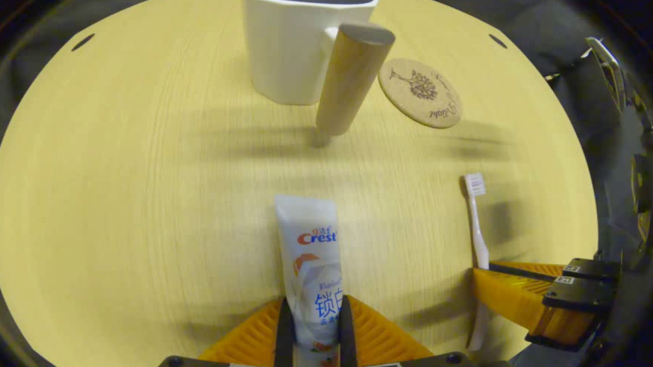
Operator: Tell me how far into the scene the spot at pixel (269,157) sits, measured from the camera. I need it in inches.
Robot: Maybe 6 in.
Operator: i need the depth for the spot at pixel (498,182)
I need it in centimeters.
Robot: 20 cm from the camera.
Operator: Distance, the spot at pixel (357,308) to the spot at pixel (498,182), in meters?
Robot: I'd say 0.20 m.
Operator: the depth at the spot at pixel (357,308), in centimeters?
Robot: About 12 cm.
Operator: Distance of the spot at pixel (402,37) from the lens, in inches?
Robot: About 9 in from the camera.
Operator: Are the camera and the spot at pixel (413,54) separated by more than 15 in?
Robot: No
